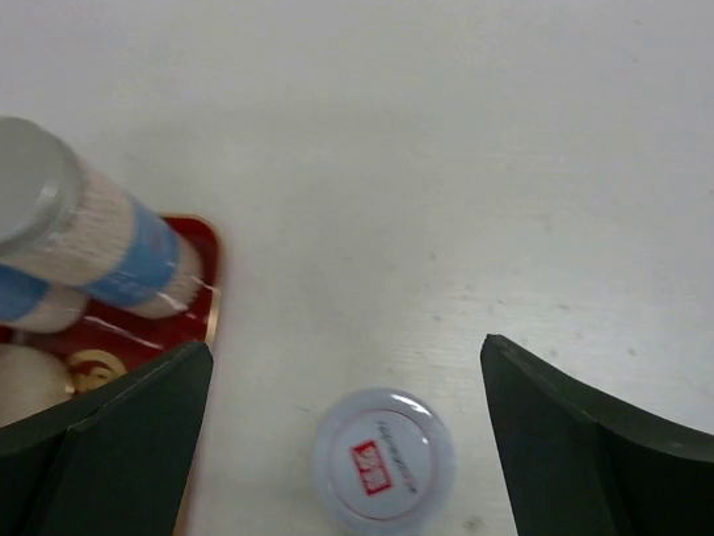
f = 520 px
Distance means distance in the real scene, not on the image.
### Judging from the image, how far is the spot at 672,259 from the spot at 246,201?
About 27.9 centimetres.

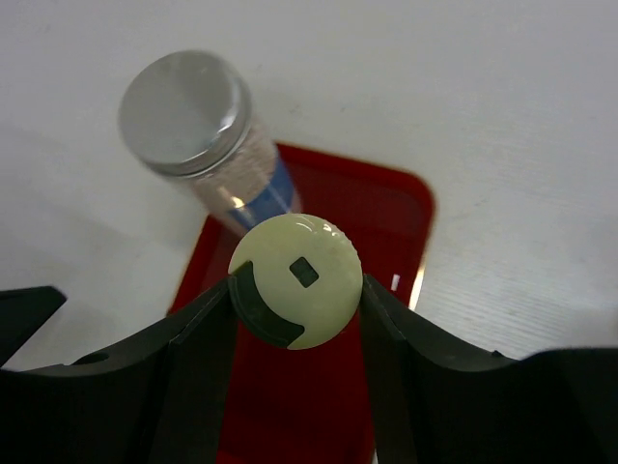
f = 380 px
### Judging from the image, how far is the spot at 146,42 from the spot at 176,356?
About 39.7 centimetres.

